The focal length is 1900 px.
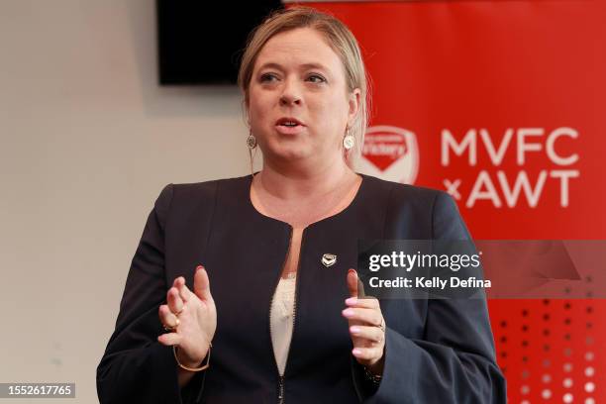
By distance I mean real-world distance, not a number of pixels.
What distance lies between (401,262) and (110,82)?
3663 mm

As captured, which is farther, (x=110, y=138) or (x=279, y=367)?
(x=110, y=138)

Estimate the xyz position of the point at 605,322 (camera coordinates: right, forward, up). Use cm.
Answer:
(107, 670, -42)

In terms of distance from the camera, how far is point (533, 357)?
682 cm

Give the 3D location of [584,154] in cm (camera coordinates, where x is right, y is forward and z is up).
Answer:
(101, 680, 17)

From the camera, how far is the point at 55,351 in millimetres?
7383

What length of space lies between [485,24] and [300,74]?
2837mm

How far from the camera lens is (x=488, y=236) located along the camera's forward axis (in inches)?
270

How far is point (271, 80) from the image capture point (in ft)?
14.1

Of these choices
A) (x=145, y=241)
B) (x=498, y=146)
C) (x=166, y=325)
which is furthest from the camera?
(x=498, y=146)

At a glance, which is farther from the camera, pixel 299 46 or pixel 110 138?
pixel 110 138

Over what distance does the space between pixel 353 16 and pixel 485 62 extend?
1.69 feet

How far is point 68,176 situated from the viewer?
293 inches

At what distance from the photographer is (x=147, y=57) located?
7469 mm

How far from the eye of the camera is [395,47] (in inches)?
277

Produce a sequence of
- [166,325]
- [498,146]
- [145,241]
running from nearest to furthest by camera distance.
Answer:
[166,325]
[145,241]
[498,146]

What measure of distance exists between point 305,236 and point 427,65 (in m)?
2.97

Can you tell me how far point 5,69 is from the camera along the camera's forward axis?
7516mm

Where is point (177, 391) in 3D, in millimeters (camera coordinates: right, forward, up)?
(-248, 3760, -375)

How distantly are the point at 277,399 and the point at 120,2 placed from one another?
3.88 meters

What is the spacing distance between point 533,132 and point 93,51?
179 centimetres

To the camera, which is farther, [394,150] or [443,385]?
[394,150]

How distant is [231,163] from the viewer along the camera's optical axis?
7.41m
